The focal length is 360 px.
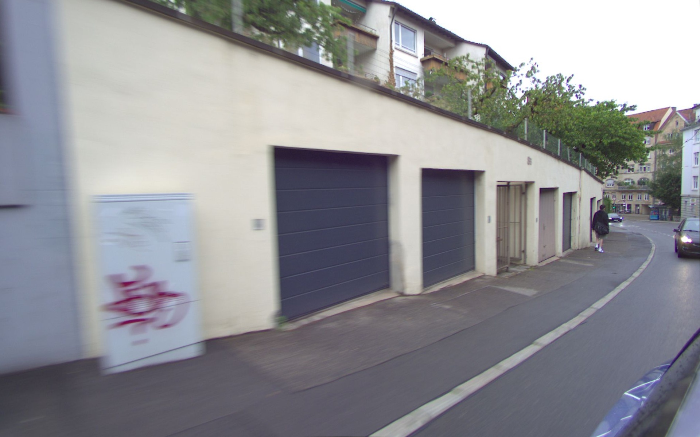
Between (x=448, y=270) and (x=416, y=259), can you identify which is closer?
(x=416, y=259)

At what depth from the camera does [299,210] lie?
16.3 ft

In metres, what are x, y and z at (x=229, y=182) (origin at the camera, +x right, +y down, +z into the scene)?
(-1.31, -0.34, 4.08)

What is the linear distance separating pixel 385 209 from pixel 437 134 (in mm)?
1793

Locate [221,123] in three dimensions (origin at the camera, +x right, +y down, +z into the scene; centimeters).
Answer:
(-138, -98, 402)

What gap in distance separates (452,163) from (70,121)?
238 inches

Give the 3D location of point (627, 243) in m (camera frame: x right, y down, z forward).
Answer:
(13.99, 1.38, 17.95)

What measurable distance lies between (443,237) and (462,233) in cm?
79

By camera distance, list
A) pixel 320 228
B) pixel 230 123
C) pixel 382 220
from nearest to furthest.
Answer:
pixel 230 123
pixel 320 228
pixel 382 220

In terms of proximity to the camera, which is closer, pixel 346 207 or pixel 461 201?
pixel 346 207

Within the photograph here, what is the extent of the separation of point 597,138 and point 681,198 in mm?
57462

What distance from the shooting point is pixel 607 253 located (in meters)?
13.5

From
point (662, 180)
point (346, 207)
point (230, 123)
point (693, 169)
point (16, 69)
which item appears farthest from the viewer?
point (662, 180)

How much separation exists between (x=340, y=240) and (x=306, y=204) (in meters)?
0.87

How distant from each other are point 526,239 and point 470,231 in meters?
3.28

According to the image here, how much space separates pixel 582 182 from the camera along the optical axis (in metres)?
14.6

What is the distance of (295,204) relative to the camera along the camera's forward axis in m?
4.92

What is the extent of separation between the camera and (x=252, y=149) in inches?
168

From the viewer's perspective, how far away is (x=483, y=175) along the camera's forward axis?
27.0 feet

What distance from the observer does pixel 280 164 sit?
4685 millimetres

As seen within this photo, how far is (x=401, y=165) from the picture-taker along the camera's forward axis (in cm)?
614

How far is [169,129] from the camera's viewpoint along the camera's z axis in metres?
3.65

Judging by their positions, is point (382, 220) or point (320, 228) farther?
point (382, 220)
